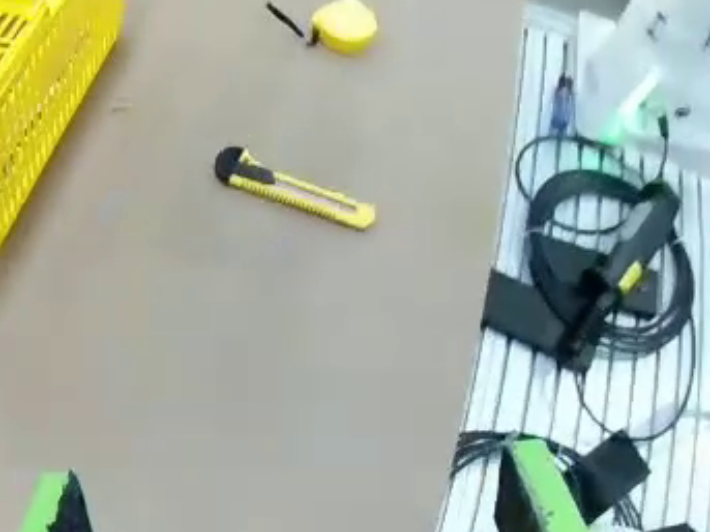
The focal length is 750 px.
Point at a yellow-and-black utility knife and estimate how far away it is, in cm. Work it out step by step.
Location: (241, 172)
Endpoints: (216, 158), (367, 225)
Size in the image = sqrt((367 - 216)**2 + (225 - 158)**2) = 165 px
True size ~ 14.1 cm
Distance from the camera = focal length * true size / size in the image = 750 * 14.1 / 165 = 64.1 cm
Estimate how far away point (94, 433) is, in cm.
52.6
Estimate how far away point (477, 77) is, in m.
0.720
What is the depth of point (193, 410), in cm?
54.0
